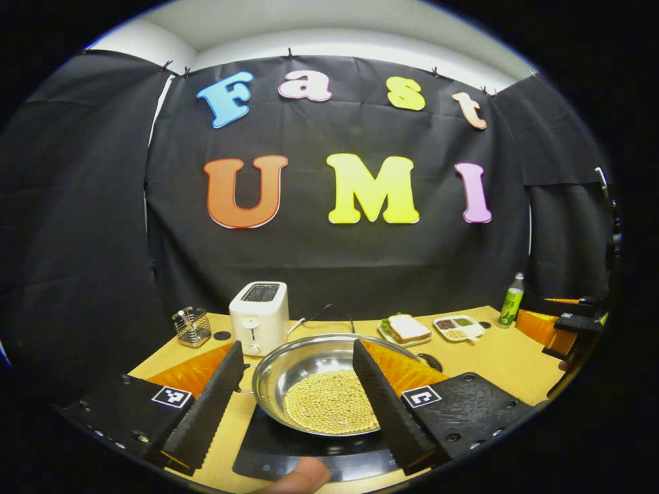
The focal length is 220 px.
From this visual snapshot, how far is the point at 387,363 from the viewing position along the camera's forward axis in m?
0.106

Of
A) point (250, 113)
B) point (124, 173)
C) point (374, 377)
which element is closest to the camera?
point (374, 377)

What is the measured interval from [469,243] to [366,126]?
2.204 ft

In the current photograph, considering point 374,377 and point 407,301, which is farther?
point 407,301

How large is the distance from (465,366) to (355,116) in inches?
39.51

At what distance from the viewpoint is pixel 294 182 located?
743 mm

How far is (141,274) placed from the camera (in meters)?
0.586

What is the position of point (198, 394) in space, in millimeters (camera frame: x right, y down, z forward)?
(-53, 73, 61)

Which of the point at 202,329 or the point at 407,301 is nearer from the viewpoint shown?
the point at 202,329

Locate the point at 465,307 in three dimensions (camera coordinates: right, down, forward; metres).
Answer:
(0.591, 0.282, 0.774)

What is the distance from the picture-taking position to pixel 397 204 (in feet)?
2.590

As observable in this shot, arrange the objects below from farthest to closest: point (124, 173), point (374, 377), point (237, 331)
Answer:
point (124, 173) → point (237, 331) → point (374, 377)

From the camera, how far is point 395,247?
78.1cm

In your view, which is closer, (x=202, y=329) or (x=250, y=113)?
(x=202, y=329)

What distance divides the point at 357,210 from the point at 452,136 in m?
0.611

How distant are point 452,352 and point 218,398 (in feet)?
1.826

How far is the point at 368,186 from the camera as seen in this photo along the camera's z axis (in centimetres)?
77.7

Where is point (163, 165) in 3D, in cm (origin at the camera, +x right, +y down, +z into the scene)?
(-66.7, -39.1, 65.2)

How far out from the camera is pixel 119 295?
47.5 centimetres

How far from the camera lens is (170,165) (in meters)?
0.659

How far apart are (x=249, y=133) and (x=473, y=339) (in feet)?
3.565

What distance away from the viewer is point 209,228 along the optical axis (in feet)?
2.286

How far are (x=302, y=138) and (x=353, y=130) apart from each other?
0.682 ft
